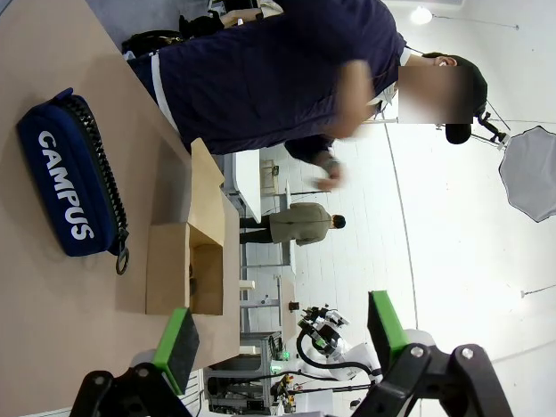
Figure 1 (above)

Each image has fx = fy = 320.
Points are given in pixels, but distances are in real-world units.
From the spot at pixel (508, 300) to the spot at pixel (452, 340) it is 40.4in.
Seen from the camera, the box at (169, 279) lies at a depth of 23.0in.
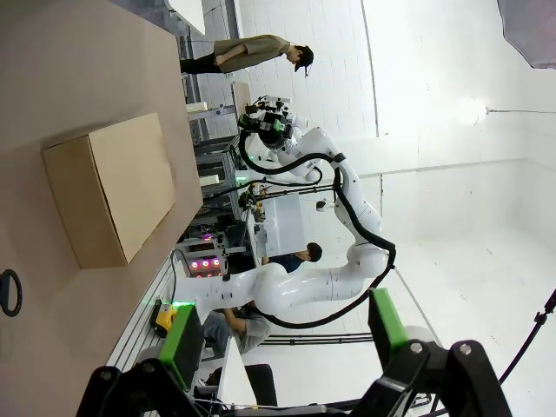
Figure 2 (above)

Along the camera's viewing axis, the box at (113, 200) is 14.5in out.
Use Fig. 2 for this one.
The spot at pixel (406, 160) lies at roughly 163.2in from the camera.
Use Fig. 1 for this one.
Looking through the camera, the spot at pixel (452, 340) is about 144.5in away.
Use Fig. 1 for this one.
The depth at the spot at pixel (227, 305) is 42.7in.
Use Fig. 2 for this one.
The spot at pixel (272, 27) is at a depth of 136.1in.
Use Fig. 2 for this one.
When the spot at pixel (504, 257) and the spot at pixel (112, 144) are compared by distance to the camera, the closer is the spot at pixel (112, 144).
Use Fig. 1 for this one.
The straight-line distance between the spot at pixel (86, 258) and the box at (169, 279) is 7.8in.
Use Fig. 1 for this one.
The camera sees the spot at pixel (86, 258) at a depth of 16.3in.
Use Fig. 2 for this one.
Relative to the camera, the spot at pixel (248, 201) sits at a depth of 111.4in.
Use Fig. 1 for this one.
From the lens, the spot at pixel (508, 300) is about 141.7in away.
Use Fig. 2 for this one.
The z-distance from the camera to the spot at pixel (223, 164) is 91.9in.
